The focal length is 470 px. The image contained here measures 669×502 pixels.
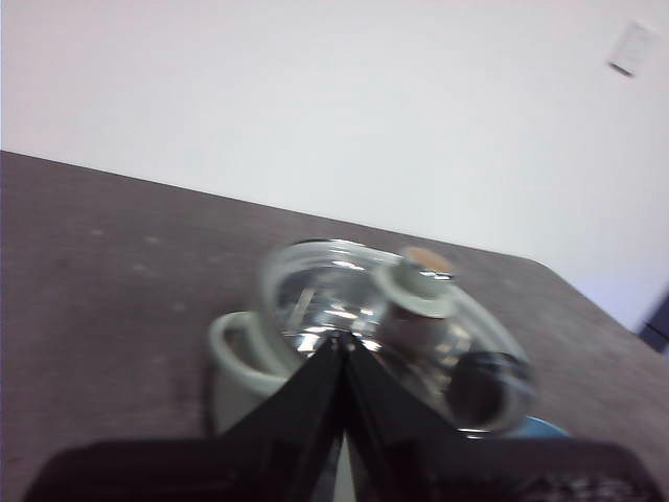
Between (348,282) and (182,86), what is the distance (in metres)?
0.45

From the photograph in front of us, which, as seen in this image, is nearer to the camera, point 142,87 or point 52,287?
point 52,287

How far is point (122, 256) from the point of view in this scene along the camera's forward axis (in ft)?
1.85

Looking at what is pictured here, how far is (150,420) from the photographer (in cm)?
38.1

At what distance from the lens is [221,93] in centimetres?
73.6

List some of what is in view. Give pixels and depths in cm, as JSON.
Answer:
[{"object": "lid", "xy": [335, 294], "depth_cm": 46.1}]

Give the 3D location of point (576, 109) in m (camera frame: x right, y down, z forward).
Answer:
(0.480, -0.292, 0.978)

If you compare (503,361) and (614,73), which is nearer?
(503,361)

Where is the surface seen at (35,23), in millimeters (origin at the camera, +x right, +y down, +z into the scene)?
(-394, -293, 608)

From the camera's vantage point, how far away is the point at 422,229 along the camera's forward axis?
1.03 m

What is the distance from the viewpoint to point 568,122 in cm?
99.0

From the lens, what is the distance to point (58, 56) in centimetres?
63.8

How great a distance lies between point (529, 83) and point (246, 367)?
838 millimetres

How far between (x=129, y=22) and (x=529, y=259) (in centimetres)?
99.2

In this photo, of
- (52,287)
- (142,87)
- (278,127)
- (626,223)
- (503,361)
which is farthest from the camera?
(626,223)

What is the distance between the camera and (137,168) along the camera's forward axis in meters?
0.76

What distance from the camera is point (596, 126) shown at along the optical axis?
1.02 m

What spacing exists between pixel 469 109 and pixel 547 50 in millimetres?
173
